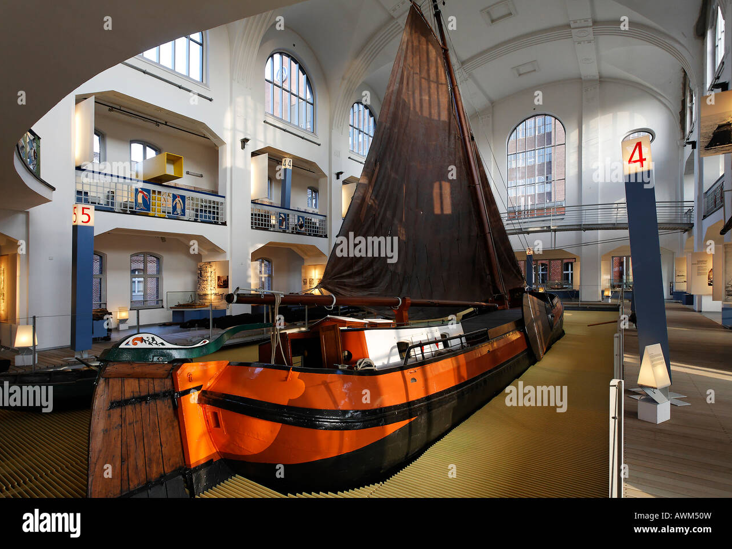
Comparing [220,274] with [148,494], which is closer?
[148,494]

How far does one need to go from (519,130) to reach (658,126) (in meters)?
5.74

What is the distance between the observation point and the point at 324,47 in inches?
545

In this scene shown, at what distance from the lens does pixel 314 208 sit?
17.2 m

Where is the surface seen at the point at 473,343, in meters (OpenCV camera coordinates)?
(1.19, 0.76, 4.11)

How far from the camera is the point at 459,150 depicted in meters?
5.68

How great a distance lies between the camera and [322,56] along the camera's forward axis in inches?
557

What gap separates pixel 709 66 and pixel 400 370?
40.1ft

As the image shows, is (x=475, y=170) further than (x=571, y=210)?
No

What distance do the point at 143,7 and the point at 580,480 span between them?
3816 mm

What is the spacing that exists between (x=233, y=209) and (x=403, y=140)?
7.54 metres

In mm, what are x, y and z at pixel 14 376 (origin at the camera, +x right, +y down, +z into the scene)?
(-3809, 1105, 4057)

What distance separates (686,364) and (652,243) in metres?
2.74

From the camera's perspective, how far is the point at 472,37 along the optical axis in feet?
47.4

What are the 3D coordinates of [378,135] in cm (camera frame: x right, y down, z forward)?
(16, -180, 481)

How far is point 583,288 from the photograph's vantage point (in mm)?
17021

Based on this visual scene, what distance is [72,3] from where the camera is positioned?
174cm

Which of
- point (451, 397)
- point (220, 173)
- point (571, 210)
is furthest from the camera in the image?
point (571, 210)

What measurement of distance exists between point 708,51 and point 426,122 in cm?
929

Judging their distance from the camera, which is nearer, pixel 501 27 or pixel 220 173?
pixel 220 173

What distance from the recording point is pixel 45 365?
16.2ft

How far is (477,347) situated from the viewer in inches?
153

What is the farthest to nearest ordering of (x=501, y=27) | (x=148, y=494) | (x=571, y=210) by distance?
(x=571, y=210), (x=501, y=27), (x=148, y=494)
